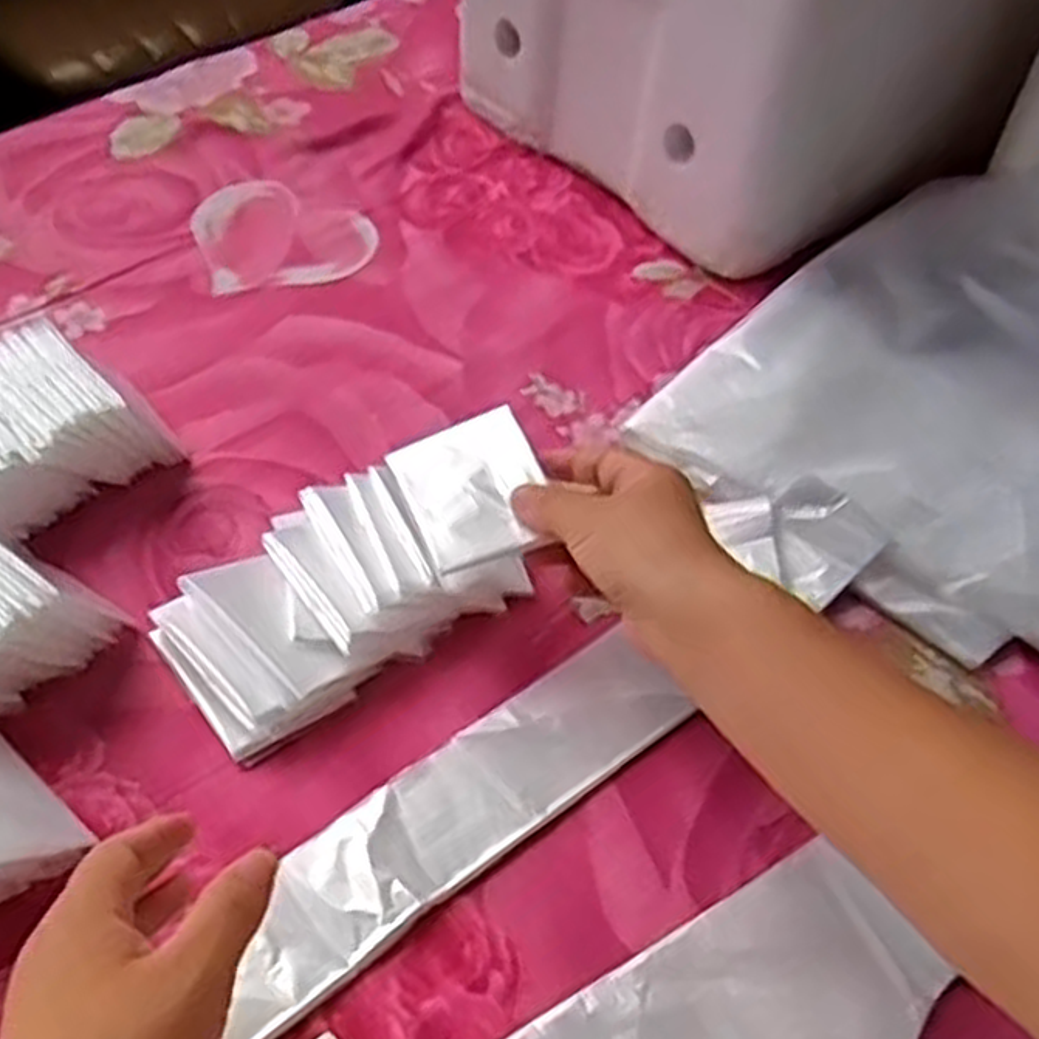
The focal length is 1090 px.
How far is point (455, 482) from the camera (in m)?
0.498
